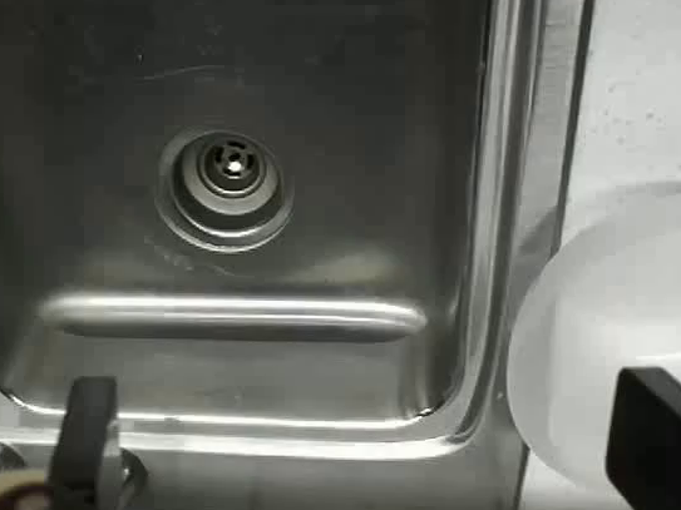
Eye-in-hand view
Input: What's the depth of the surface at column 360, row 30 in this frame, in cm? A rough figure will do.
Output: Roughly 65 cm.
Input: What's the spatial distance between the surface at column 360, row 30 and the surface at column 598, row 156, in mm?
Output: Roughly 189 mm.
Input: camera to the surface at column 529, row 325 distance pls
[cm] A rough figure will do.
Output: Roughly 61 cm.
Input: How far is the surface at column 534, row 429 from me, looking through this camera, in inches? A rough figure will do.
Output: Roughly 25 in.
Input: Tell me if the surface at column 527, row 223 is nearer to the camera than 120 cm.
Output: Yes.
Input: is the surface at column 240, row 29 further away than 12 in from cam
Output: Yes.
